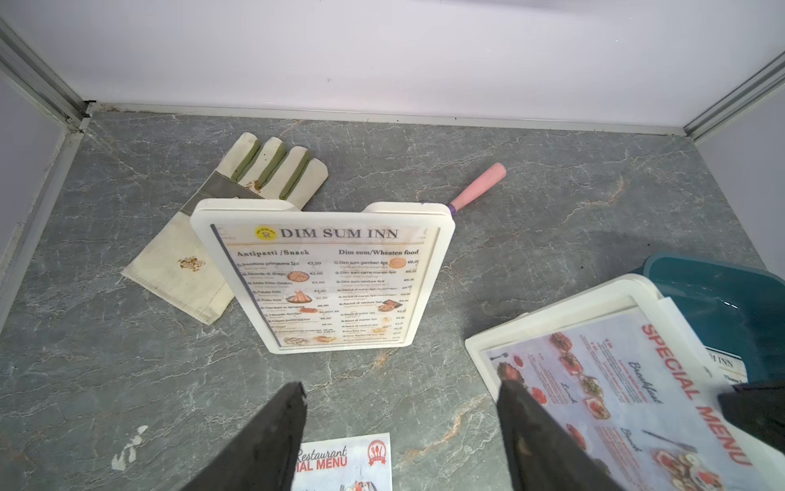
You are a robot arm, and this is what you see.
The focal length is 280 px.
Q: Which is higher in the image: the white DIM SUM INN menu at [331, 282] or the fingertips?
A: the white DIM SUM INN menu at [331, 282]
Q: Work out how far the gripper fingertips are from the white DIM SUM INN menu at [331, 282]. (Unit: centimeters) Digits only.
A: 14.5
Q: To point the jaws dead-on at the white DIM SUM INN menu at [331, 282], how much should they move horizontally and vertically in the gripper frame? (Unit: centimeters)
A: left 5.3 and down 4.3
